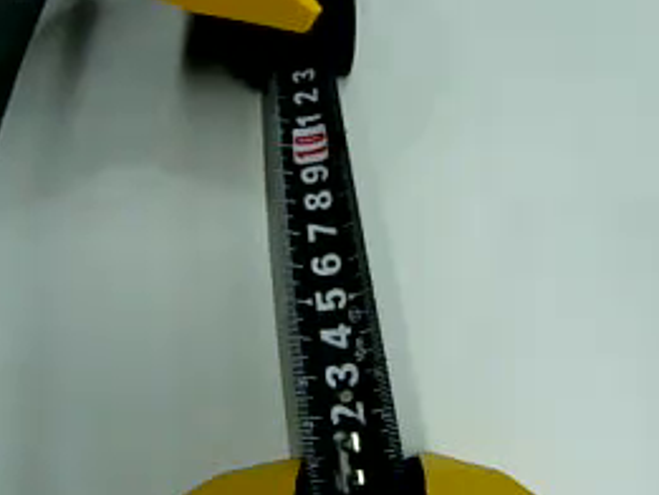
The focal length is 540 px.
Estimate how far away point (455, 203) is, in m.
0.162
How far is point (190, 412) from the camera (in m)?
0.135
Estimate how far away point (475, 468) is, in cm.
9.5
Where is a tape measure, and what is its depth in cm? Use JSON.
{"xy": [339, 390], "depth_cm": 11.2}
